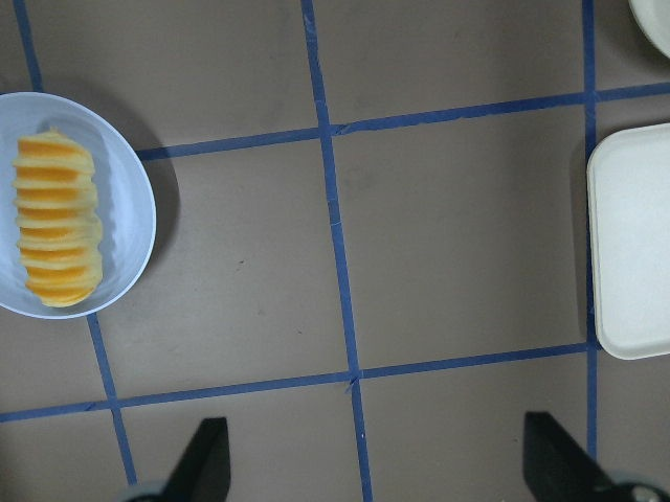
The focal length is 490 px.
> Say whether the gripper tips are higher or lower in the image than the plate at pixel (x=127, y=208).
The gripper tips are lower in the image.
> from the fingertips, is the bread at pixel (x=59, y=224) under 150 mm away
no
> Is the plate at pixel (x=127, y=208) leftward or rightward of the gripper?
To center on the plate at pixel (x=127, y=208), the arm must translate left.
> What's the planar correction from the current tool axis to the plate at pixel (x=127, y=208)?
The in-plane displacement from the gripper axis to the plate at pixel (x=127, y=208) amounts to 205 mm left and 64 mm up.
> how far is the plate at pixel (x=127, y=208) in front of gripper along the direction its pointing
Counting only the direction the gripper points, the plate at pixel (x=127, y=208) is ahead of the jaw tips by 293 mm.
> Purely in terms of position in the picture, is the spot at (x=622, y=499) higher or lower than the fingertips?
In the picture, the spot at (x=622, y=499) appears lower than the fingertips.
